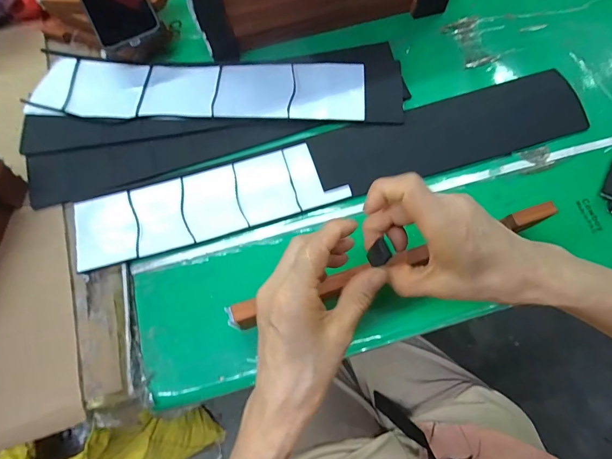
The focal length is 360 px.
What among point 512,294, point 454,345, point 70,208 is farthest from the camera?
point 454,345

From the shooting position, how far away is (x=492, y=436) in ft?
1.30

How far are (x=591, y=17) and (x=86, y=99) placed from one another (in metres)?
0.72

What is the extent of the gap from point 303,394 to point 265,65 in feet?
1.44

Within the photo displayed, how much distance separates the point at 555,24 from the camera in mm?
510

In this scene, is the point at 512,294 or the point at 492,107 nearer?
the point at 512,294

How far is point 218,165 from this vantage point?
463mm

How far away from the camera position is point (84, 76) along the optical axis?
507mm

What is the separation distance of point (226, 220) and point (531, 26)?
0.51 metres

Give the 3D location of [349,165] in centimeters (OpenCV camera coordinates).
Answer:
(5.4, -7.9, 44.7)

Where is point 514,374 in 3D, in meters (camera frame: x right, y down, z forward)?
(0.559, 0.389, 0.943)

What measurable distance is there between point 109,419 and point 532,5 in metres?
0.77

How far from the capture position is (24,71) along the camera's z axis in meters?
0.55

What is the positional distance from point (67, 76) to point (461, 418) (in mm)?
673

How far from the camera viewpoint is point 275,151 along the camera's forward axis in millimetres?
463

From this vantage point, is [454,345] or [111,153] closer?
[111,153]

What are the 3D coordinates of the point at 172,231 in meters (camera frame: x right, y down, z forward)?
(-0.156, 0.003, 0.432)

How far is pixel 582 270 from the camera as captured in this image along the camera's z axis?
0.731 feet

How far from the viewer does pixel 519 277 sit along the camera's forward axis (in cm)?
21.3

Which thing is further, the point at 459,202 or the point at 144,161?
the point at 144,161

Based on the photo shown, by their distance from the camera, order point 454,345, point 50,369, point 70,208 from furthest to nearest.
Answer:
1. point 454,345
2. point 70,208
3. point 50,369

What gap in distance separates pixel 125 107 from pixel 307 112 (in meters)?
0.24

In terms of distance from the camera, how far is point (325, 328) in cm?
21.8
